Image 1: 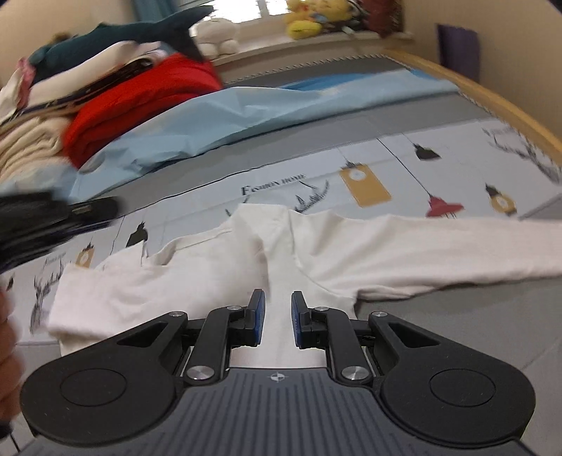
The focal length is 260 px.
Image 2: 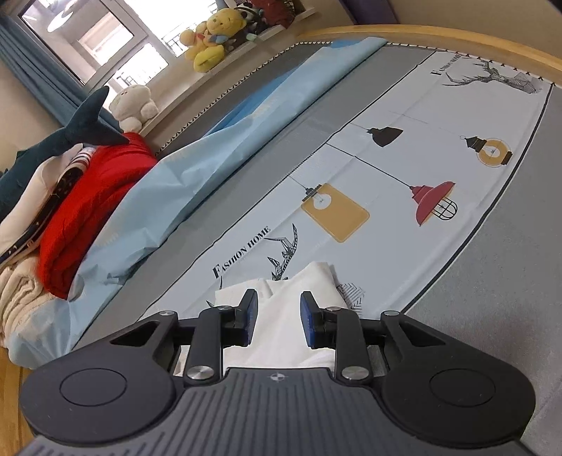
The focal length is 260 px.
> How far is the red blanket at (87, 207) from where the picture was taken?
~56.6 cm.
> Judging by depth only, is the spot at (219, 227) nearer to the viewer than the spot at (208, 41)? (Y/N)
Y.
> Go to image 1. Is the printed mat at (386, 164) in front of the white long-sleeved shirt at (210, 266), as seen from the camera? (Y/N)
N.
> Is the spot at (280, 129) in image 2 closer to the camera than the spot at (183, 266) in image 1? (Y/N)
N.
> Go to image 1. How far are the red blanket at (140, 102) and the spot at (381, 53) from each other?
~111.8 cm.
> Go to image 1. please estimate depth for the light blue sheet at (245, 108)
~61.4 cm.
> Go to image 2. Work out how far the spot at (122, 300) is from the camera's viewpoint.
~58.2 cm.
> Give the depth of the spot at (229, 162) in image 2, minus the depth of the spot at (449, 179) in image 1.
18.0 cm.
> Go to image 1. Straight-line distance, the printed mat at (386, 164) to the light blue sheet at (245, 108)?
~37.9 cm.
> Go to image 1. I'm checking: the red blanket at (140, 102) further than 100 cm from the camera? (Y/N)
N.
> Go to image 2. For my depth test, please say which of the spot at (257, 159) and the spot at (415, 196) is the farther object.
The spot at (257, 159).
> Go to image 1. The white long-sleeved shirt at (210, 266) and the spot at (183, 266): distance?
~5.0 cm.
